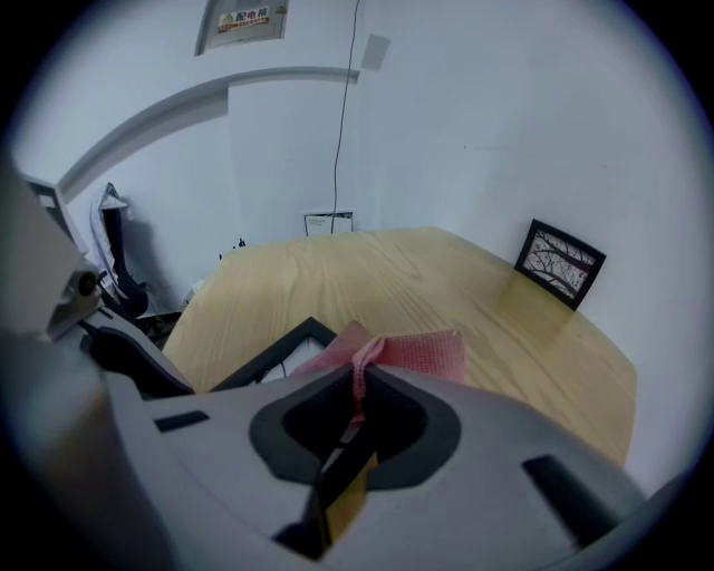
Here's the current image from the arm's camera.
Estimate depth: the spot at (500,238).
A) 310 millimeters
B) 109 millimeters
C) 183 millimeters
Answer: A
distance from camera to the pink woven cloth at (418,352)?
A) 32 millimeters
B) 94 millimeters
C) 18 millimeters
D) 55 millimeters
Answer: B
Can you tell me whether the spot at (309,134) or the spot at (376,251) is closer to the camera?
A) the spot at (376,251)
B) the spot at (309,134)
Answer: A
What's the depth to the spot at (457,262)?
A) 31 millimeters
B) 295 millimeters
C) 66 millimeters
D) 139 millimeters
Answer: B
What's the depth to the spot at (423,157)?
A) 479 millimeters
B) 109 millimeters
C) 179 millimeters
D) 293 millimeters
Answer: A
